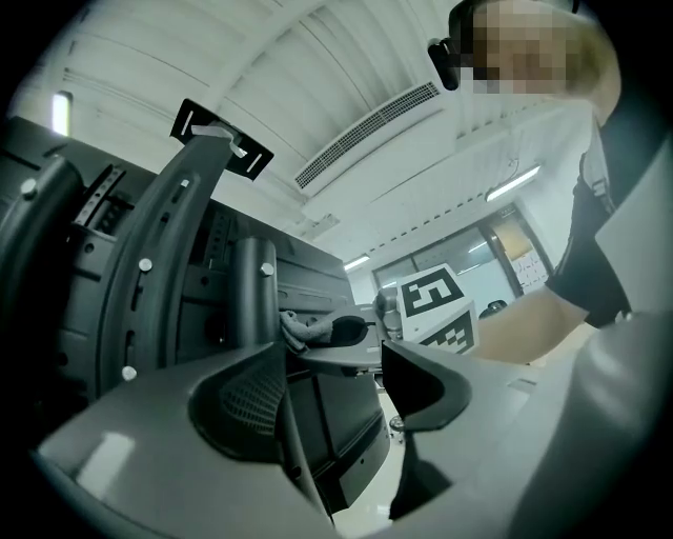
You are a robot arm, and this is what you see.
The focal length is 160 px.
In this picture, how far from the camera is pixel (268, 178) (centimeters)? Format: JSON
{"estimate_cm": 144.2}

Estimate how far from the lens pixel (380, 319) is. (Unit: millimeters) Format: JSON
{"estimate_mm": 176}

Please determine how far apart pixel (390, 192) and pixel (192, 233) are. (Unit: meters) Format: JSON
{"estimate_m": 1.922}

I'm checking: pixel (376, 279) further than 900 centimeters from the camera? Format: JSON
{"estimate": false}

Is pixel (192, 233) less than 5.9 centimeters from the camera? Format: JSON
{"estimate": false}

